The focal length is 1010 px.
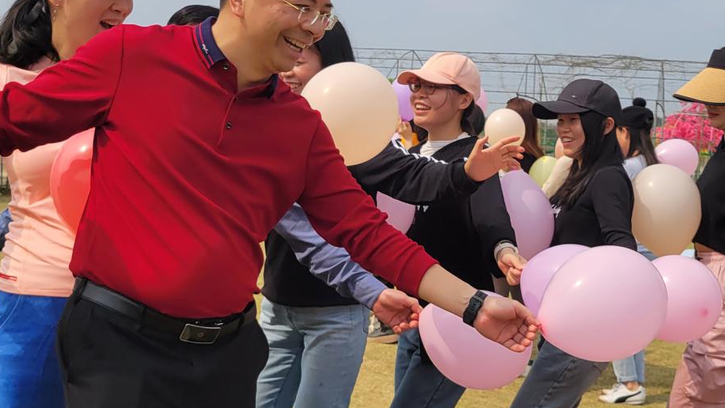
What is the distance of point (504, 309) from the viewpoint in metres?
2.33

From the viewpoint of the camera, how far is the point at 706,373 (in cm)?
353

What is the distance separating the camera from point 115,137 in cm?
221

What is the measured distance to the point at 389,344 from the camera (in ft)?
27.7

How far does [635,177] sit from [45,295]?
2169 millimetres

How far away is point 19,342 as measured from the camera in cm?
265

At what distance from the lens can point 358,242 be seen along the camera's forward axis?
2.48m

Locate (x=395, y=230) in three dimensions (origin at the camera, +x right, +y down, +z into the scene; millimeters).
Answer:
(83, 65, 2488)

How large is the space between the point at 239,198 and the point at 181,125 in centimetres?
20

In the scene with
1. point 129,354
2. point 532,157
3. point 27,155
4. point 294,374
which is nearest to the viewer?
point 129,354

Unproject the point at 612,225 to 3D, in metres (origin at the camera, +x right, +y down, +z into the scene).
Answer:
(0.89, 0.08, 3.53)

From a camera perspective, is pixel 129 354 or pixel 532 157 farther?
pixel 532 157

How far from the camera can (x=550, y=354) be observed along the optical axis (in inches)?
146

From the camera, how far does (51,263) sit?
270cm

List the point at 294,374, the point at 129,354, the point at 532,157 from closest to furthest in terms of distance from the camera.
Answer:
the point at 129,354 → the point at 294,374 → the point at 532,157

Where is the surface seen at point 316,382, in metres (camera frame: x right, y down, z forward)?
(-0.15, 0.58, 3.29)

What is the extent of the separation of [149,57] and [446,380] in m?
1.78

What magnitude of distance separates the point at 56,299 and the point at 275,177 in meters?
0.75

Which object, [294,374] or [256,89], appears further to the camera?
[294,374]

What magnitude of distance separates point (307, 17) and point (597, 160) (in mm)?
1913

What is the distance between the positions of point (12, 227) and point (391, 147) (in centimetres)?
123

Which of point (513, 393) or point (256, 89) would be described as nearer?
point (256, 89)

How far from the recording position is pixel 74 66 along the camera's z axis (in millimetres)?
2183
